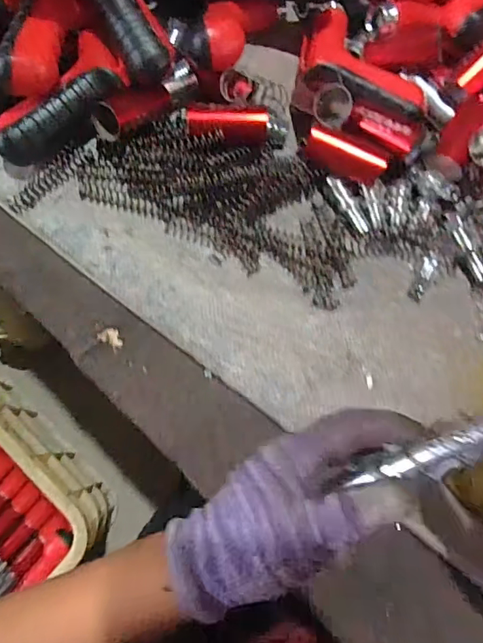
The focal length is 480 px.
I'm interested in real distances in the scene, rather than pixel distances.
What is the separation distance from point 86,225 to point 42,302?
6.6 cm

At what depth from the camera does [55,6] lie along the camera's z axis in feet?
1.122

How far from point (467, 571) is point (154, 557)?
0.209 metres

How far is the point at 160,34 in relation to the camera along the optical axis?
34.3 cm

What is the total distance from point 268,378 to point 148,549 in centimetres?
13.2

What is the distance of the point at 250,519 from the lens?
0.250 metres

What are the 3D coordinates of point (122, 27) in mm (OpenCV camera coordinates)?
(-90, -222, 338)

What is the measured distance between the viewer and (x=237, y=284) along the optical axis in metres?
0.366

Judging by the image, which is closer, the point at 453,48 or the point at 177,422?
the point at 177,422

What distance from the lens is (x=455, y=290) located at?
1.270 feet

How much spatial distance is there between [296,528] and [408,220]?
0.252 metres

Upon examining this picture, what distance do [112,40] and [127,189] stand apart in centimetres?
11.7

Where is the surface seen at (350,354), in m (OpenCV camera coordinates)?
(0.080, 0.023, 0.365)

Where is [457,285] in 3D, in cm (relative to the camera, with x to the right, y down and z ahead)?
(17.1, -3.0, 38.8)

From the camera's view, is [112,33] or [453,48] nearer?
[112,33]

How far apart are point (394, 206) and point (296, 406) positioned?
177 millimetres

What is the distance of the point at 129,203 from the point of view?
36.9 centimetres

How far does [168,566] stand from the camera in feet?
0.854

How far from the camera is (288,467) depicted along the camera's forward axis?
25.8cm

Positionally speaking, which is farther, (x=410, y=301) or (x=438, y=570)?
(x=410, y=301)

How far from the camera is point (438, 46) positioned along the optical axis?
0.391 metres
